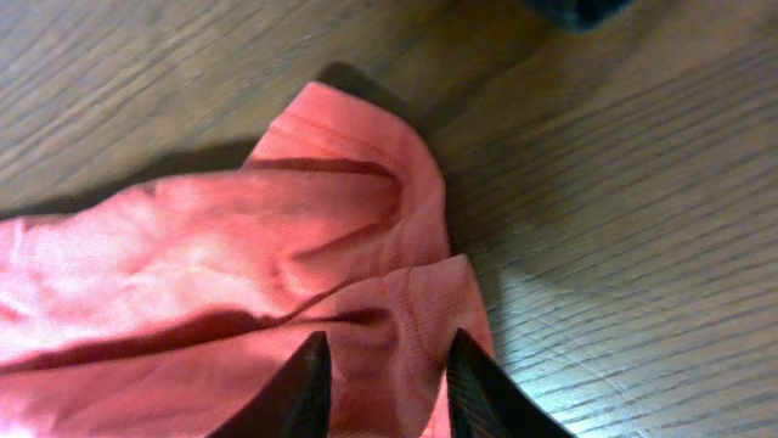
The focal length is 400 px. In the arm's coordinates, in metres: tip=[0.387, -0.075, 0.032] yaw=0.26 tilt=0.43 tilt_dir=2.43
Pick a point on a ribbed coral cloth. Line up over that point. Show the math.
Ribbed coral cloth: pixel (172, 287)
Going straight down, the gripper lands at: (400, 335)
Gap right in the picture ≈ -0.087 m
Gap up in the picture ≈ 0.004 m
Picture right, in the arm's axes = (cos(yaw), sin(yaw)) = (cos(0.26), sin(0.26)) = (0.966, 0.257)
Picture up, in the arm's axes = (-sin(yaw), cos(yaw)) = (-0.257, 0.966)
Move = gap right * picture right + gap up * picture up = -0.087 * (0.966, 0.257) + 0.004 * (-0.257, 0.966) = (-0.085, -0.018) m
Target = tip + move = (0.387, -0.075) + (-0.085, -0.018) = (0.302, -0.093) m
Distance to move = sqrt((-0.085)^2 + (-0.018)^2) = 0.087 m
Lined up already (within 0.02 m)? 0.087 >= 0.02, so no
